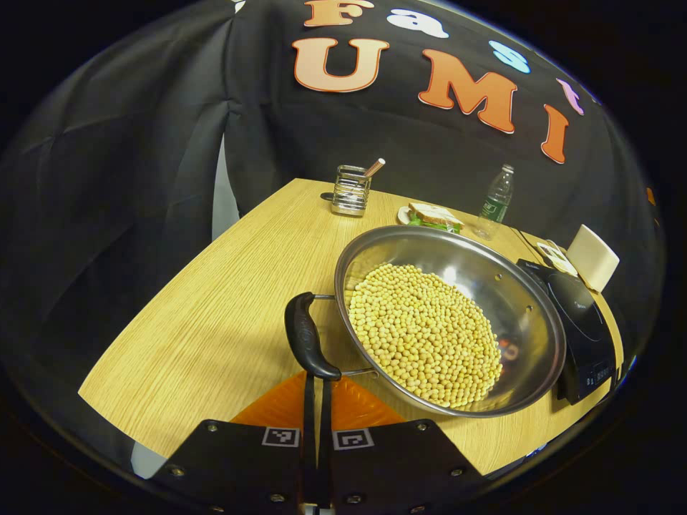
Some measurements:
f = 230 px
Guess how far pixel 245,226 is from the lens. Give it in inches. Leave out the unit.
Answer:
14.3
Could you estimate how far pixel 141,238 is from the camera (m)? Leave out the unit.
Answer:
0.468
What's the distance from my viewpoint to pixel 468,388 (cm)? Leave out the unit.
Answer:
16.4
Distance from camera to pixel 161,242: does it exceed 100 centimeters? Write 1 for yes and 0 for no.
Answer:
0
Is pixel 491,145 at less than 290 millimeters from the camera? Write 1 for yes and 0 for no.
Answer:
0
